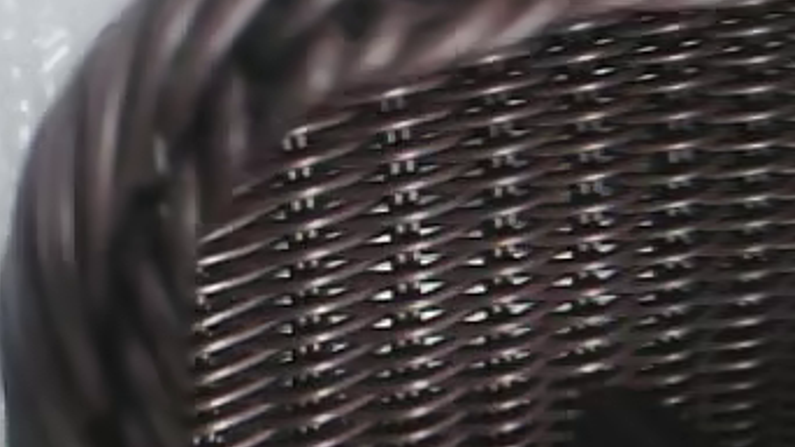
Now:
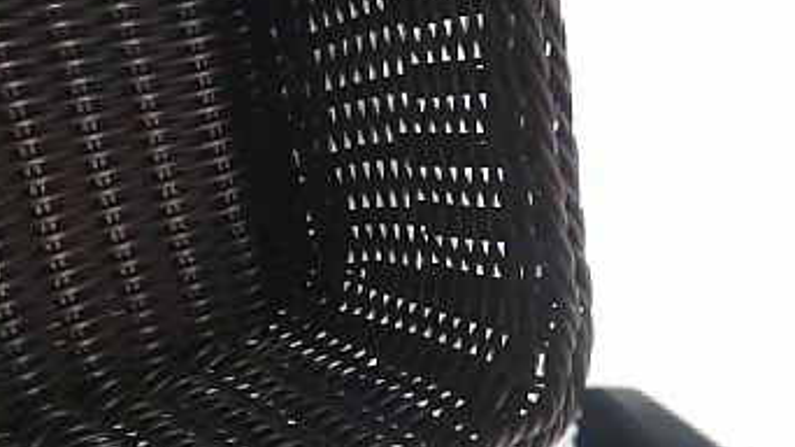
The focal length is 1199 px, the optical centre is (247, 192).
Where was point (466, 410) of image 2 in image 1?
out of view
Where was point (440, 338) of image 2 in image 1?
out of view
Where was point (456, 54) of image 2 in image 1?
out of view
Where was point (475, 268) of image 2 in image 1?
out of view
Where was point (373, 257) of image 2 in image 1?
out of view
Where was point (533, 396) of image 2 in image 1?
out of view
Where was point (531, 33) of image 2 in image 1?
out of view
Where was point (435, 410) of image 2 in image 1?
out of view
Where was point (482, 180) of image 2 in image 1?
out of view
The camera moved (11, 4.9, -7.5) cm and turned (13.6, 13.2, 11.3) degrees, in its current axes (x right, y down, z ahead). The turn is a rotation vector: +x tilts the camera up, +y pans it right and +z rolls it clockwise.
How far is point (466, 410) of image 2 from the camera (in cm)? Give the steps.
In image 1: out of view, so can't triangulate
Estimated depth ≈ 33.7 cm
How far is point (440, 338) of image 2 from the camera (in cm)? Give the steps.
In image 1: out of view, so can't triangulate
Estimated depth ≈ 36.7 cm
